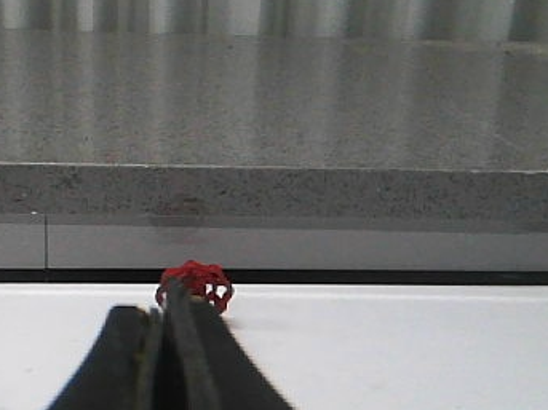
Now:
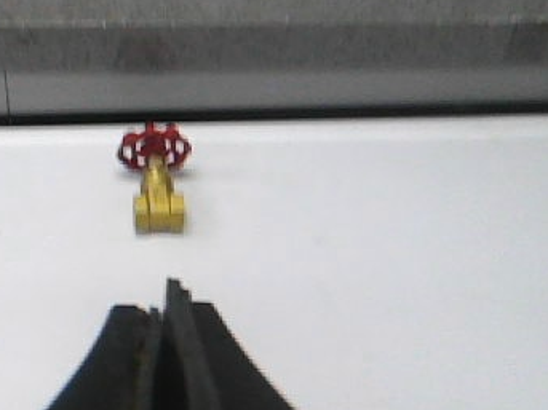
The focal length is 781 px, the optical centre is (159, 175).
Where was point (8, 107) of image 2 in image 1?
[46, 262]
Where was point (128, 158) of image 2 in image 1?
hidden
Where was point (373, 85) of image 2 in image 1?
[415, 242]
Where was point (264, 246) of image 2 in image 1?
[316, 386]
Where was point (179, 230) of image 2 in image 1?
hidden
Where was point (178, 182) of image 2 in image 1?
hidden
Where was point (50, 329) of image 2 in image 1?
out of view
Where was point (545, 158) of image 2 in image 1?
out of view
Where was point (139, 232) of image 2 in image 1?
hidden
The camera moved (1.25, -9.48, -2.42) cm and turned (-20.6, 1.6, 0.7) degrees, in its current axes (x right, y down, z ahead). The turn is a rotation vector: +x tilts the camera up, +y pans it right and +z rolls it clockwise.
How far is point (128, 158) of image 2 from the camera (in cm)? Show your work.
In image 1: hidden, so can't triangulate
Depth ~ 55.4 cm
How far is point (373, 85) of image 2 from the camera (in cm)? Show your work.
In image 1: (415, 242)
Lens distortion: small
Corrected for the turn = (415, 242) rotated by (20.6, -1.6, -0.7) degrees = (399, -47)
Disparity in y = -47 - 85 = -132 px
Pixels from centre = -47 - 175 = -222 px
Depth = (focal length * move down - pixels from centre * move ahead) / disparity = (781 * (-9.48) - (-222) * (-2.42)) / (-132) = (-7403.88 - 537.24) / (-132) = -7941.12 / (-132) = 60.2 cm
